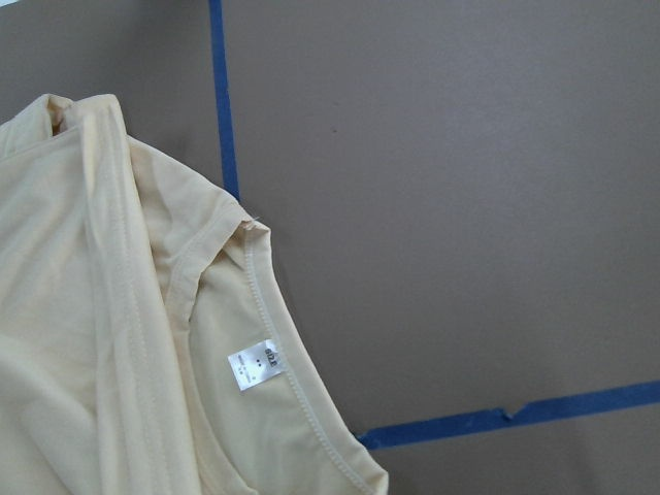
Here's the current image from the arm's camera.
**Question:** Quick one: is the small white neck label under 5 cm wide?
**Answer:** Yes.

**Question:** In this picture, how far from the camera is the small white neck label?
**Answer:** 26.6 cm.

